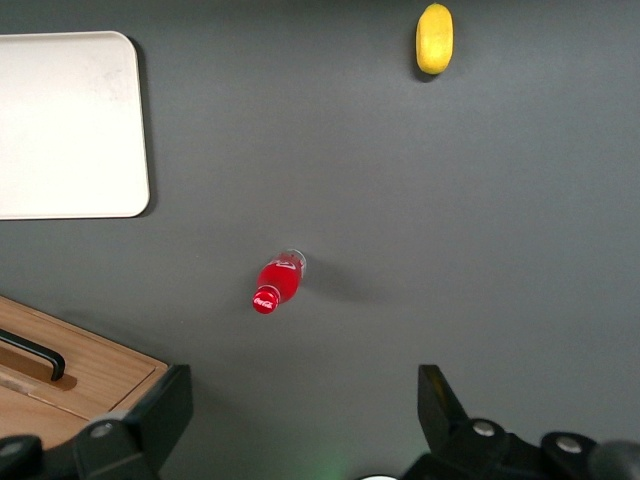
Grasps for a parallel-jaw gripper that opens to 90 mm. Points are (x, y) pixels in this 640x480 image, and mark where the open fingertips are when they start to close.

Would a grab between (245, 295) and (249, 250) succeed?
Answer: No

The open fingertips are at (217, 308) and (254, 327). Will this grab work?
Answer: No

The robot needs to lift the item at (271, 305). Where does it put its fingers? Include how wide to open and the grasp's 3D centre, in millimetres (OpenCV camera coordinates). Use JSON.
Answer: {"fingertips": [[250, 284], [286, 305]], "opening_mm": 50, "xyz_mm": [-67, 66, 466]}

